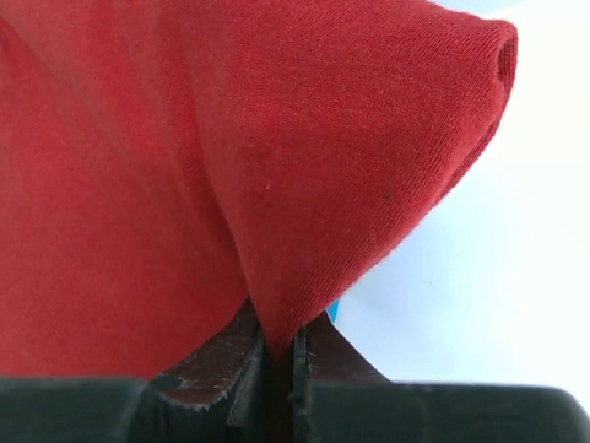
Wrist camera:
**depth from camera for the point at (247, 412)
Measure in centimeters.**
around 6.4 centimeters

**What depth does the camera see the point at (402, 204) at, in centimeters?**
around 10.6 centimeters

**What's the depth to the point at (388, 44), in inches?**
around 4.2 inches

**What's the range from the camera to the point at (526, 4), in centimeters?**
around 36.0 centimeters

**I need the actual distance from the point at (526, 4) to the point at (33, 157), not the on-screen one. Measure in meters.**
around 0.352 meters

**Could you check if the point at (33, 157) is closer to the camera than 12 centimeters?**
no

